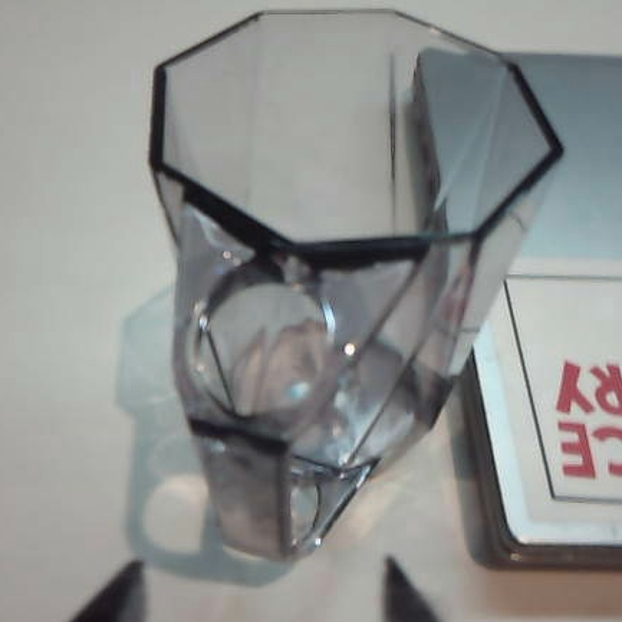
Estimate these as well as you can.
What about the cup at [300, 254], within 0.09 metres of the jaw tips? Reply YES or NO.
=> YES
